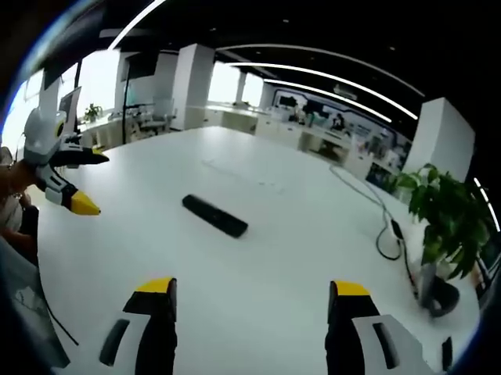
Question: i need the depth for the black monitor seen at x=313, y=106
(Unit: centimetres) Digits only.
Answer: 418.0

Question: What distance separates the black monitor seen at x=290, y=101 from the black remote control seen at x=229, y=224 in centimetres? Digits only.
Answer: 472.7

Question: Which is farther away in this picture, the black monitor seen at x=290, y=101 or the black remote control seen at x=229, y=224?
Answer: black monitor

